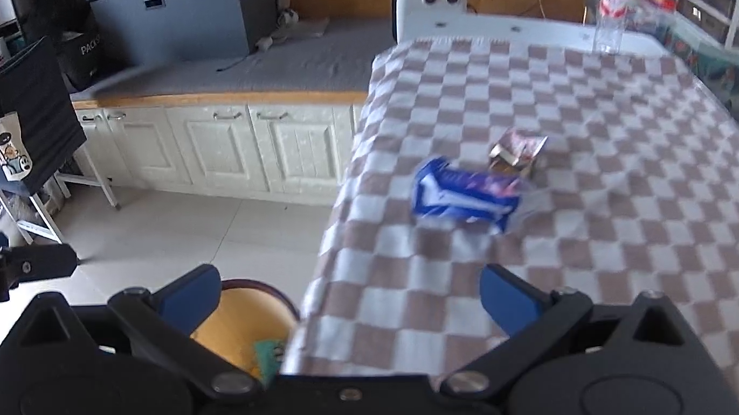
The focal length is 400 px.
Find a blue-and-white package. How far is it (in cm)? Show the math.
Pixel: (451, 192)
Endpoints: (463, 219), (473, 172)
Apparent span = sqrt((473 - 463)^2 + (219 - 172)^2) = 48 px
Physical span: about 4.8 cm
Distance from the camera = focal length * physical span / apparent span = 400 * 4.8 / 48 = 40.0 cm
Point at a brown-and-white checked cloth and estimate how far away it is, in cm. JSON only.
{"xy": [657, 192], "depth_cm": 40.2}
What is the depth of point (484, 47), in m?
0.714
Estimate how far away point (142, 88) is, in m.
1.289
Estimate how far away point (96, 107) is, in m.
1.348
